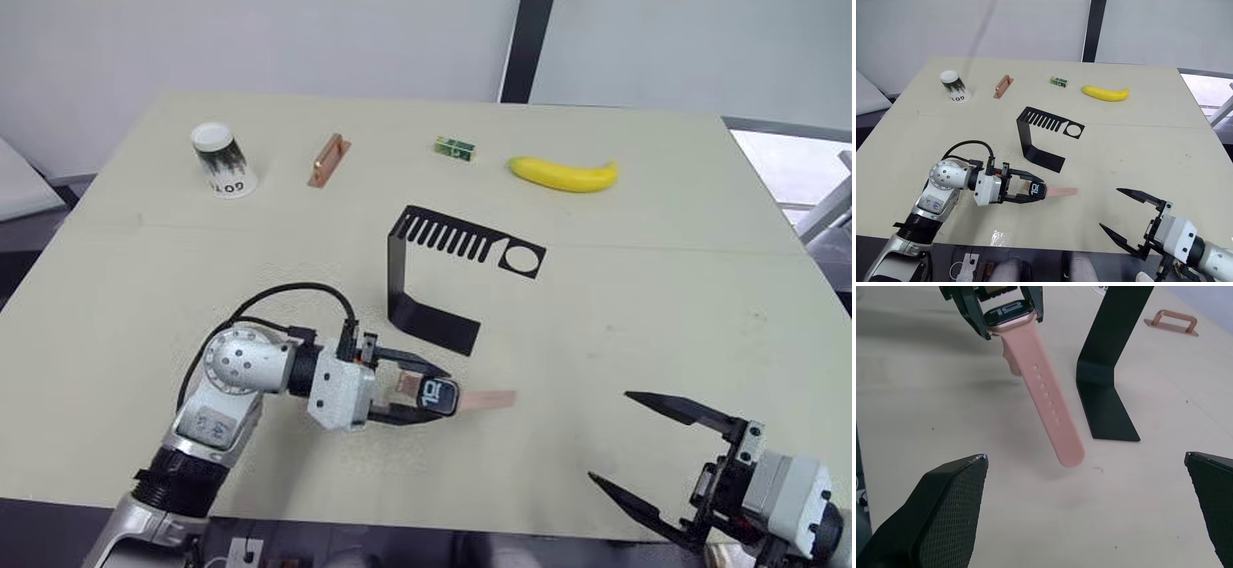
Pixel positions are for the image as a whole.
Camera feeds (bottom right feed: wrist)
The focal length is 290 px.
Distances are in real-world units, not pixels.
straight-line distance the spot at pixel (1213, 407) to the spot at pixel (1086, 486): 11in
camera-to-spot at pixel (1086, 486) distance: 10in
farthest of the strap @ (1047, 400) and the spot at pixel (1113, 350): the spot at pixel (1113, 350)
nearer item, the spot at pixel (1213, 407) vs the spot at pixel (1218, 514): the spot at pixel (1218, 514)
the spot at pixel (1107, 422) camera distance: 12in
the spot at pixel (1202, 492) depth (from camera): 4in
the spot at pixel (1136, 435) camera distance: 12in
